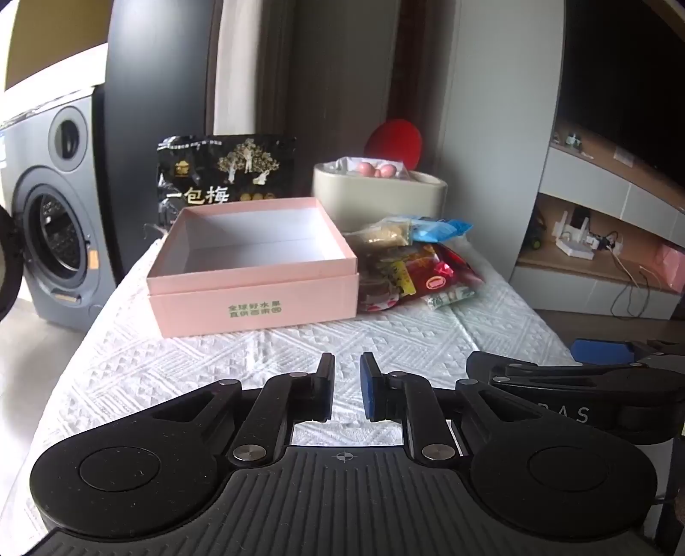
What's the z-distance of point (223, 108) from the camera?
~51.2 centimeters
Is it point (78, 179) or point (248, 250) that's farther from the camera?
point (78, 179)
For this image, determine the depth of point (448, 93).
~91.6 centimeters
